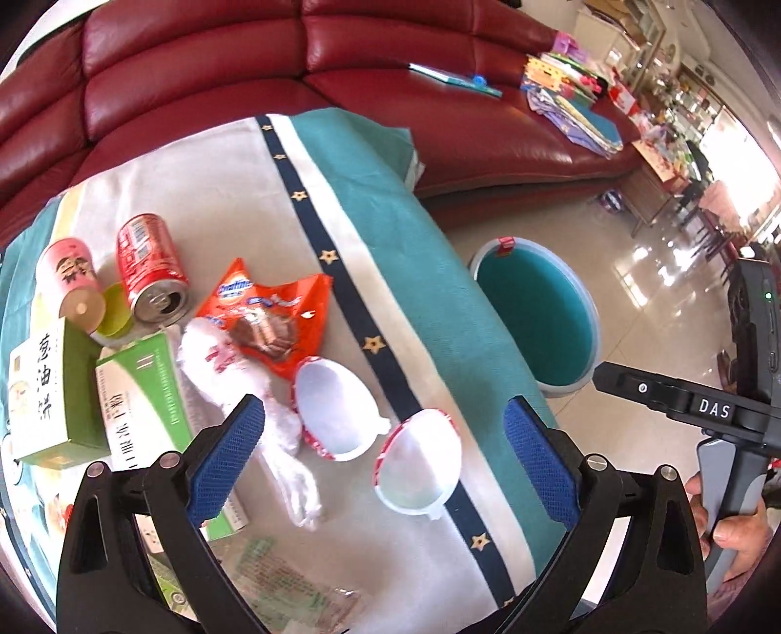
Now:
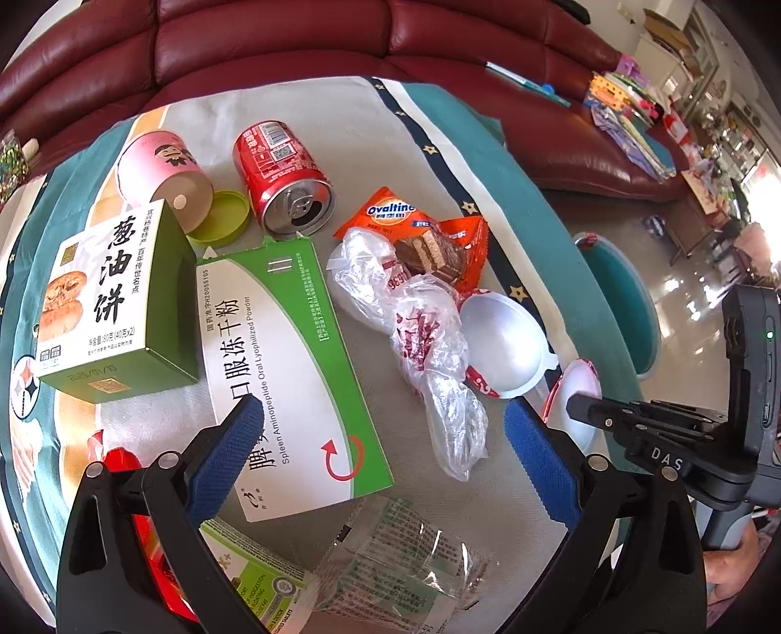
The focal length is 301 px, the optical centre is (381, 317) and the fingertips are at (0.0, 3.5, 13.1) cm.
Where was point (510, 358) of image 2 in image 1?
[343, 422]
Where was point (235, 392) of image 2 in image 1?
[128, 463]
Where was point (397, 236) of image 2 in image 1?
[236, 315]
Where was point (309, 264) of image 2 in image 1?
[164, 358]
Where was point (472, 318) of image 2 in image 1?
[307, 385]
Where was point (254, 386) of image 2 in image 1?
[137, 459]
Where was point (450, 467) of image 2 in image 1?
[290, 520]
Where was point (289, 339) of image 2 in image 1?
[154, 423]
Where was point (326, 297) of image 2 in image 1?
[176, 386]
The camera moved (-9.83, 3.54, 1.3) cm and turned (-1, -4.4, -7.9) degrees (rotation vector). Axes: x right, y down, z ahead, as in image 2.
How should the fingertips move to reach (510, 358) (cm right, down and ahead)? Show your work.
In image 1: (343, 422)
Lens distortion: small
Corrected for the turn = (343, 422) rotated by (1, 4.4, 7.9) degrees = (353, 411)
Disparity in x = 353 − 510 = -157 px
Pixels from centre = 353 − 381 = -28 px
Depth = (focal length × move right − pixels from centre × move ahead) ÷ disparity = (301 × (-9.83) − (-28) × 1.3) ÷ (-157) = (-2958.83 − (-36.4)) ÷ (-157) = -2922.43 ÷ (-157) = 18.6 cm
Right of the camera ≈ 8.6 cm
Down from the camera ≈ 2.7 cm
From the fingertips = (right, down, depth) − fingertips = (8.6, 2.7, 18.6) − (0.0, 3.5, 13.1) = (8.6, -0.8, 5.5) cm
Between the fingers? no
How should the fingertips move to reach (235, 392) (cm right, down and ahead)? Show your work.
In image 1: (128, 463)
Lens distortion: too large to triangulate
Estimated depth ≈ 12.7 cm
Right of the camera ≈ -6.9 cm
Down from the camera ≈ 3.5 cm
From the fingertips = (right, down, depth) − fingertips = (-6.9, 3.5, 12.7) − (0.0, 3.5, 13.1) = (-6.9, 0.0, -0.4) cm
Between the fingers? no
